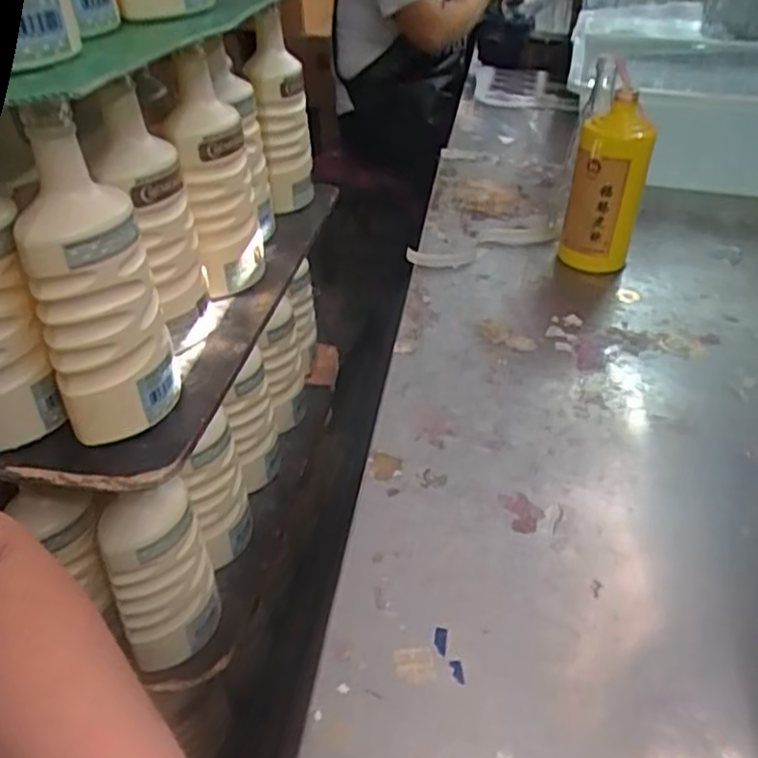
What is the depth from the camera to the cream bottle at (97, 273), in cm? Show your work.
Opposite edges: (37, 101), (132, 438)
Physical span across the view ~ 24.3 cm
Span in pixels = sqrt((132 - 37)**2 + (438 - 101)**2) = 350 px
Focal length ~ 710 px
Depth = focal length * physical span / span in pixels = 710 * 24.3 / 350 = 49.3 cm
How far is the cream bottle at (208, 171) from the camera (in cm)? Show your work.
Opposite edges: (181, 51), (248, 289)
Physical span across the view ~ 22.8 cm
Span in pixels = sqrt((248 - 181)**2 + (289 - 51)**2) = 247 px
Depth = focal length * physical span / span in pixels = 710 * 22.8 / 247 = 65.5 cm
